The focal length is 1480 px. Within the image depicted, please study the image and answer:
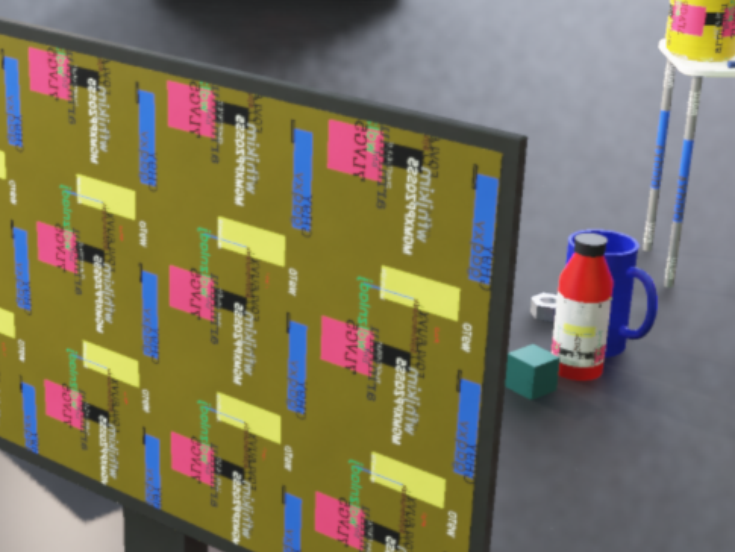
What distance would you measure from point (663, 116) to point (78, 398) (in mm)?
962

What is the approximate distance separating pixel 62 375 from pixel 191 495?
4.84 inches

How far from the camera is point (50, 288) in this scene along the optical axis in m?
0.96

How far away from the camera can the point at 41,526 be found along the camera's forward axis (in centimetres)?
117.7

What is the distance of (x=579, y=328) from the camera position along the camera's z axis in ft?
4.74

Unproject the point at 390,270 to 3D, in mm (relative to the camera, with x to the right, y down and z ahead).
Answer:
(12, -3, 792)

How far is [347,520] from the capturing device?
86.6 cm

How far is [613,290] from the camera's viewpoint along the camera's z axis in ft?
4.88

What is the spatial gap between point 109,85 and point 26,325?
0.20m

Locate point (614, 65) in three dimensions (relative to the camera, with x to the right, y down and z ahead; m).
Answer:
(0.426, -0.362, 2.600)

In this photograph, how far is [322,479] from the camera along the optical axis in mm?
868

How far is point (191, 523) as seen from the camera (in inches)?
37.30

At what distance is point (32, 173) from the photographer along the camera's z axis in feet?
3.06
